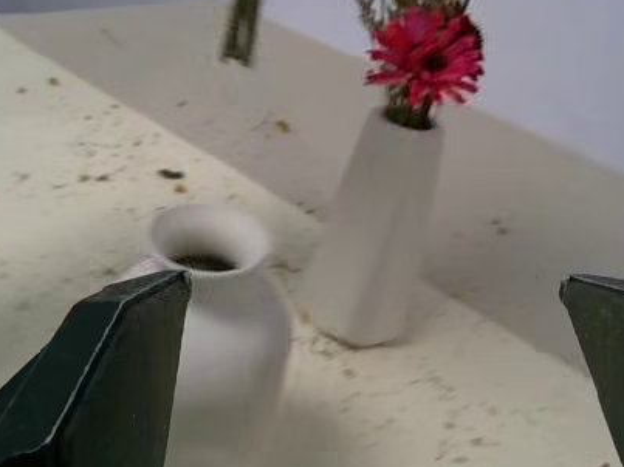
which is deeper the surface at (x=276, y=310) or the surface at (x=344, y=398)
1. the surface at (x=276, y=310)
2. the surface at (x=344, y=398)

2

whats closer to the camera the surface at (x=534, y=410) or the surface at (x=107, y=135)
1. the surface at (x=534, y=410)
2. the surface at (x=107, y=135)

1

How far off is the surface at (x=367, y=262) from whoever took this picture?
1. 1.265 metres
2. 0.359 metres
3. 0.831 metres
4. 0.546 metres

2

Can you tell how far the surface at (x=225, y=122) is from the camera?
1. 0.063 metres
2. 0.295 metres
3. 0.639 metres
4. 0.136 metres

3

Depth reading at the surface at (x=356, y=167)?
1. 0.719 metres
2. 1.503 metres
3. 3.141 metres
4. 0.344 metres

4

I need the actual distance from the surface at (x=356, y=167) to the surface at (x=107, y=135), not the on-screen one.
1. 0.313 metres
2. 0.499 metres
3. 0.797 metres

1

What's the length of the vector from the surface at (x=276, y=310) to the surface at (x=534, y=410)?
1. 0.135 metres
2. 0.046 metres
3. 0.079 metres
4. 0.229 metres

4

